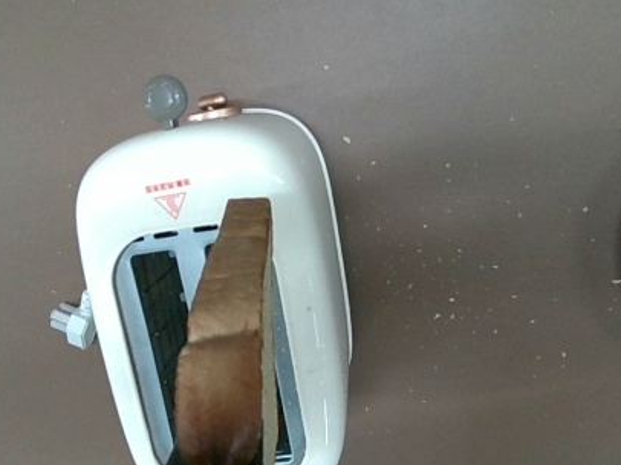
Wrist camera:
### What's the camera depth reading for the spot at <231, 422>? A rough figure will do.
0.13 m.

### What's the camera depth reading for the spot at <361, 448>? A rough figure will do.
0.50 m.

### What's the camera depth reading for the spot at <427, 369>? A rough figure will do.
0.48 m.

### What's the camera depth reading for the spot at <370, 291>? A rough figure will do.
0.47 m.

